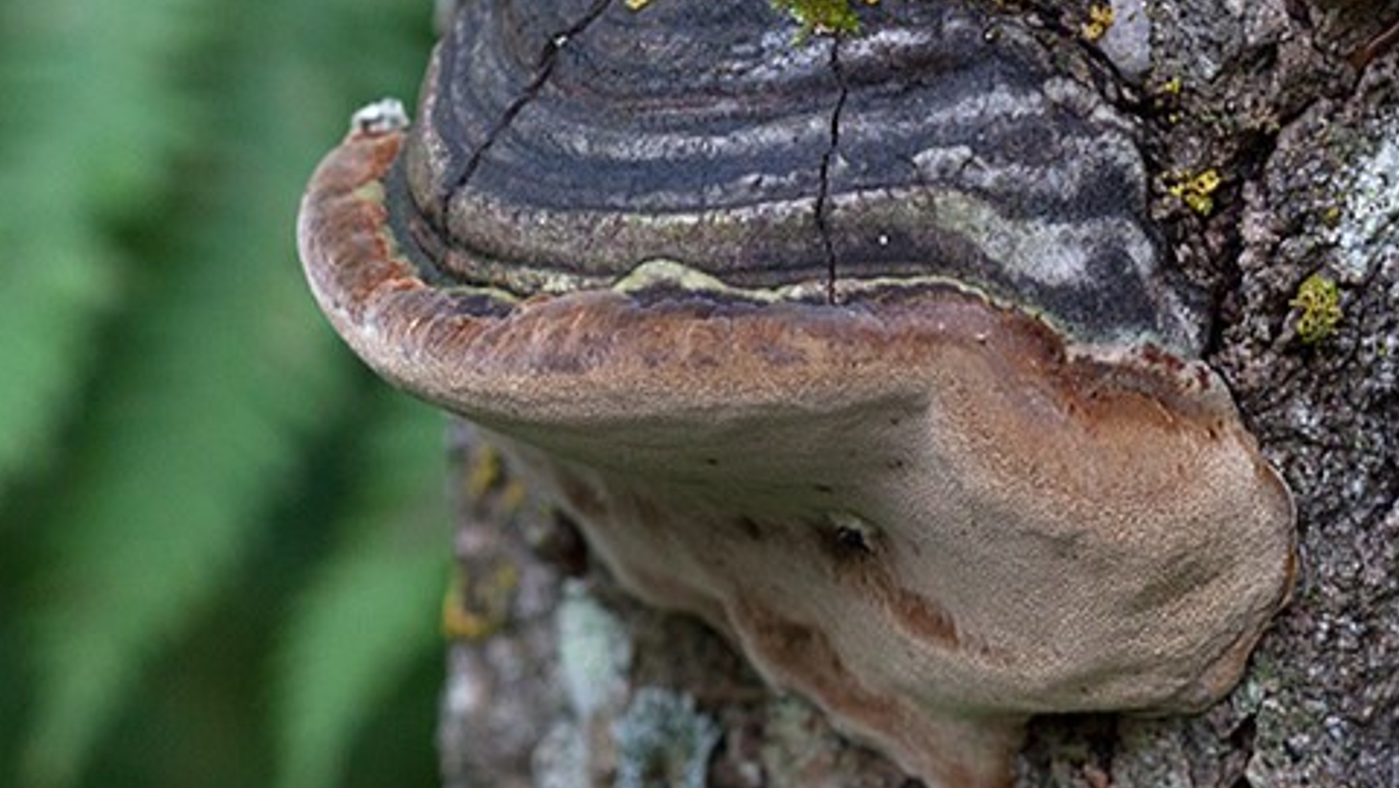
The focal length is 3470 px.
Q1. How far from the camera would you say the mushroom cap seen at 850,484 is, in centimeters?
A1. 48.3 cm

